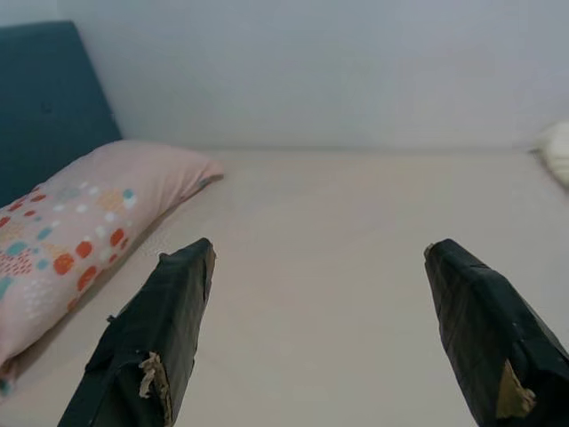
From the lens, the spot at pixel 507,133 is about 89.4 centimetres away.
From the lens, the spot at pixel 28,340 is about 55.4 centimetres away.
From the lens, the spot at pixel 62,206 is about 70.2 centimetres away.
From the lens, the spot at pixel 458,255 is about 9.2 centimetres away.
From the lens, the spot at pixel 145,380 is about 6.5 centimetres away.
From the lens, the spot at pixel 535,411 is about 6.2 centimetres away.
